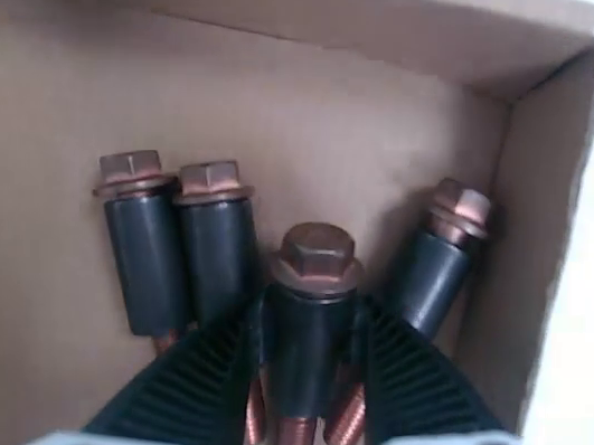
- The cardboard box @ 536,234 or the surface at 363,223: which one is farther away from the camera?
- The surface at 363,223 is more distant.
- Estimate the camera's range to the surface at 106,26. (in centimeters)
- Somewhere near 14 cm.
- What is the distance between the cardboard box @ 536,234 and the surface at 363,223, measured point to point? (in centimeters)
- Approximately 5 cm.
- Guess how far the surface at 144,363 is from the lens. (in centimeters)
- About 15 cm from the camera.
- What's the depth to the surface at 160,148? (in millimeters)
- That's 141 mm.
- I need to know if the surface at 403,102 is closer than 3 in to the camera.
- nope
